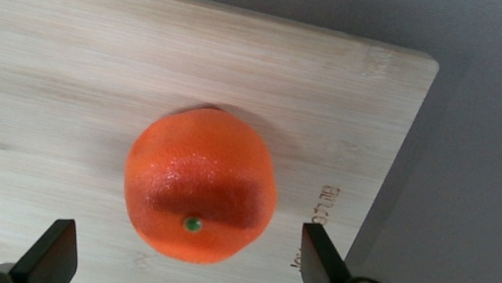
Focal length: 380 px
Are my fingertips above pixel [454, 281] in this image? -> yep
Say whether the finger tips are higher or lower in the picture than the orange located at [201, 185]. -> lower
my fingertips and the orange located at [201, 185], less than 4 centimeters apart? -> yep
